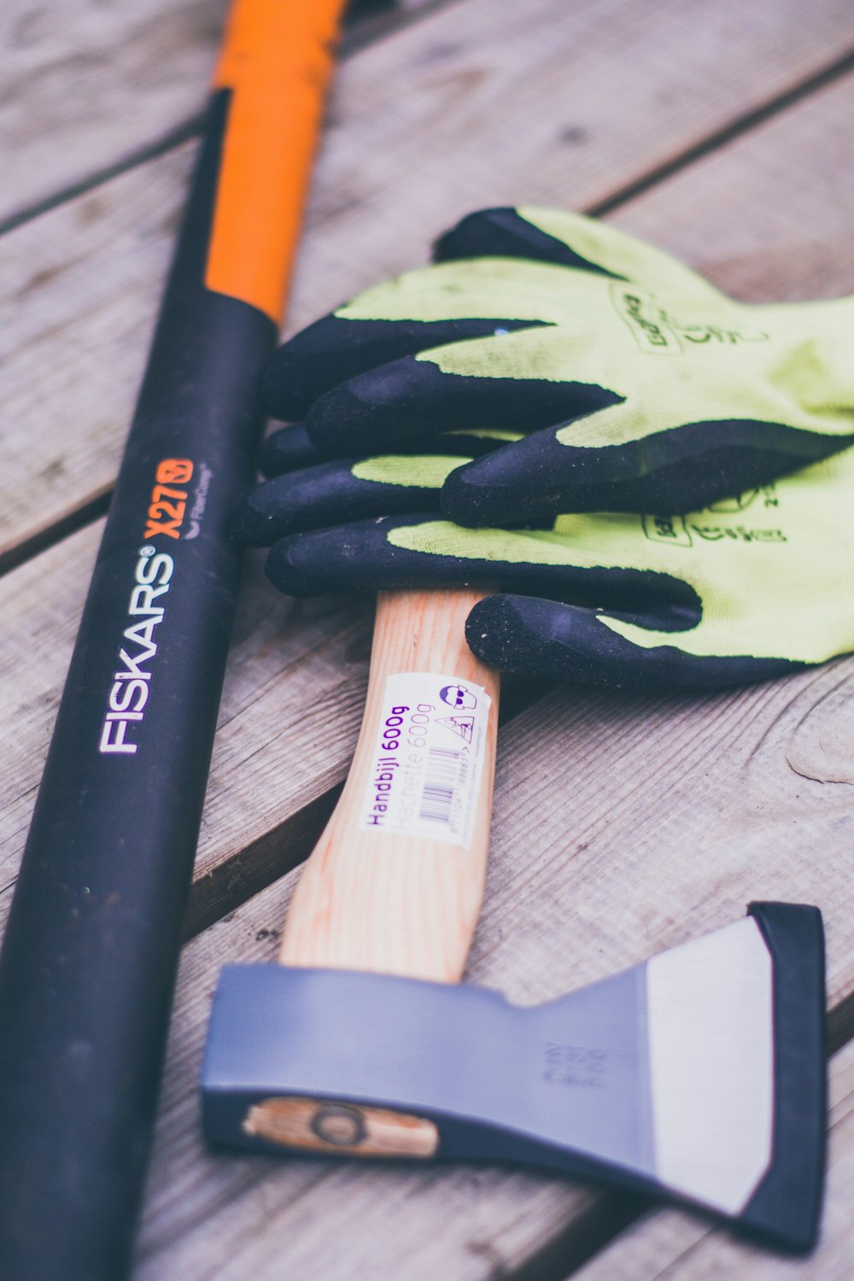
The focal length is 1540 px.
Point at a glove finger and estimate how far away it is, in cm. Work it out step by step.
Location: (477, 561)
Edges: (274, 546), (697, 596)
Size in the image = sqrt((697 - 274)^2 + (596 - 546)^2) = 426 px
Physical size: about 12.0 cm
Depth = focal length * physical size / size in the image = 1540 * 12.0 / 426 = 43.4 cm
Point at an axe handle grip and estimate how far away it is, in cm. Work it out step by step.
Location: (387, 866)
Edges: (376, 970), (436, 593)
Size in the image = sqrt((436 - 376)^2 + (970 - 593)^2) = 382 px
Physical size: about 9.7 cm
Depth = focal length * physical size / size in the image = 1540 * 9.7 / 382 = 39.1 cm
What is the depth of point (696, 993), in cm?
37.6
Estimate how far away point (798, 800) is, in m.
0.433
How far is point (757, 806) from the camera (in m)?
0.432
